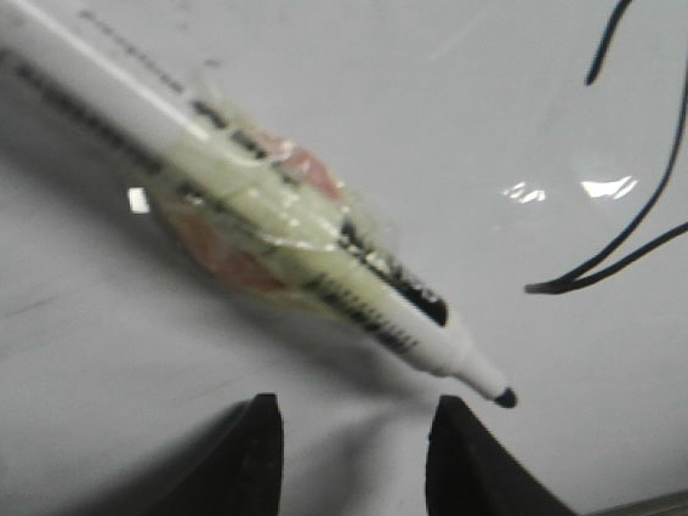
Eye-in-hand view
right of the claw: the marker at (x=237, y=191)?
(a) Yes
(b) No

(b)

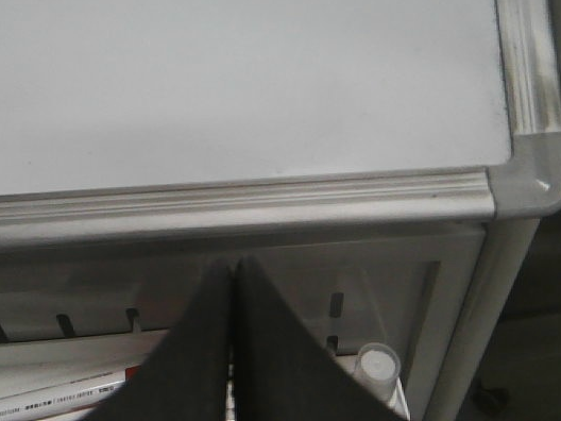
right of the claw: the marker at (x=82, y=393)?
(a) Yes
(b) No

(b)

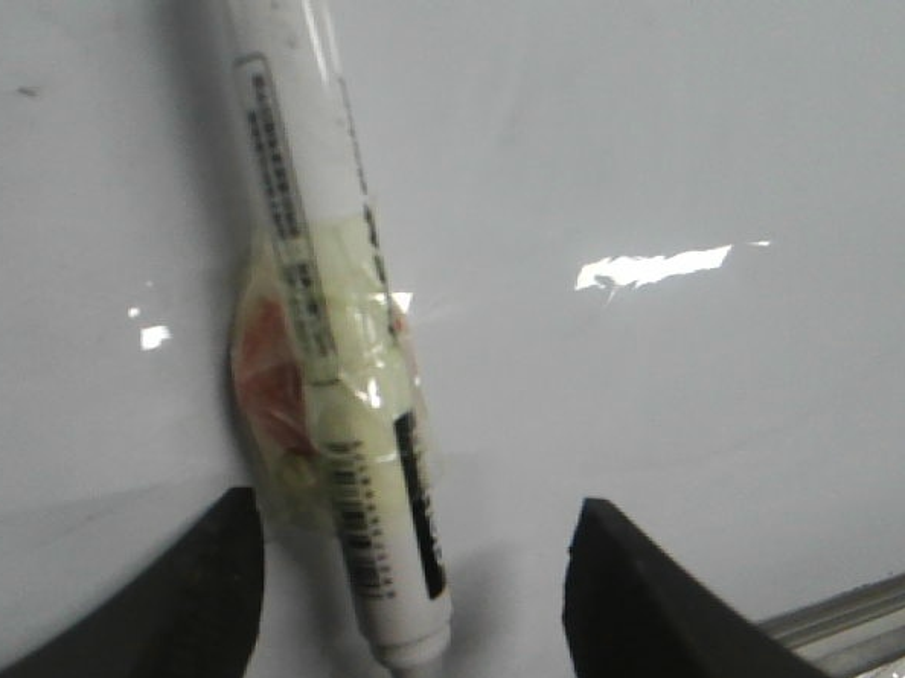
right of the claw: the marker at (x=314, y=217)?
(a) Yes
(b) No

(b)

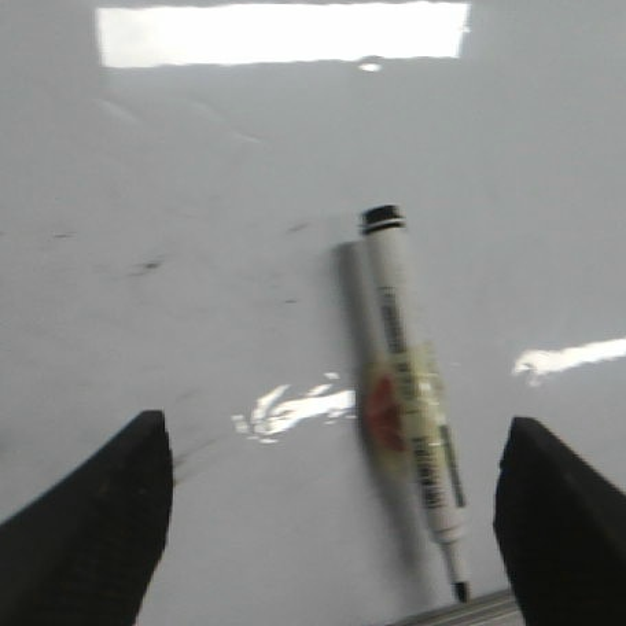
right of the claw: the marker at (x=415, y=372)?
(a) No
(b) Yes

(b)

